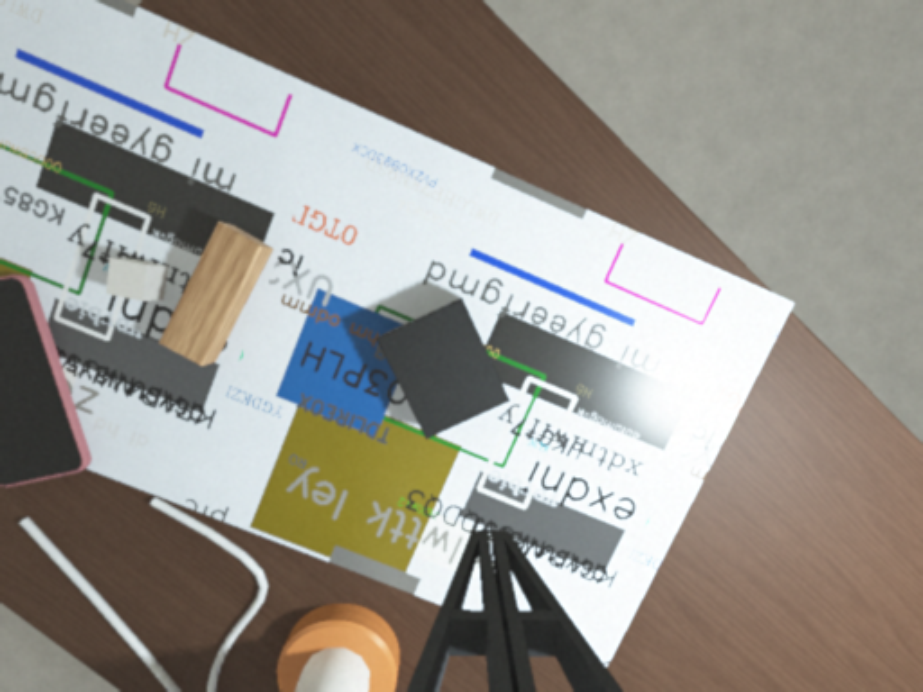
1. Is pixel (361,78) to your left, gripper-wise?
yep
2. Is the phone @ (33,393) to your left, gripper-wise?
yep
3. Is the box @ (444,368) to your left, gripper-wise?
yep
